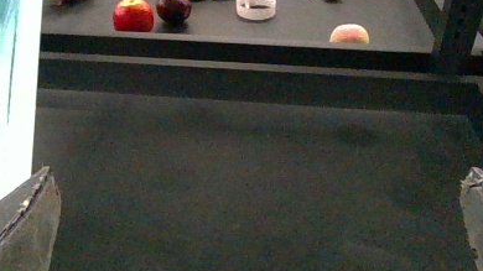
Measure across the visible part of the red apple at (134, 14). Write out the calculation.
True size ~ 8.8 cm
Edges: (113, 14), (152, 14)
Size in the image = 152 - 113 = 39 px
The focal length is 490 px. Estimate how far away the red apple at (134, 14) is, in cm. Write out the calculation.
Depth = focal length * true size / size in the image = 490 * 8.8 / 39 = 110.6 cm
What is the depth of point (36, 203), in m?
0.086
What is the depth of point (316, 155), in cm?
75.2
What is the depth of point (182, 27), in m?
1.146
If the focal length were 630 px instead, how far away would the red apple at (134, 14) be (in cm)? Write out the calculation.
Depth = focal length * true size / size in the image = 630 * 8.8 / 39 = 142.2 cm
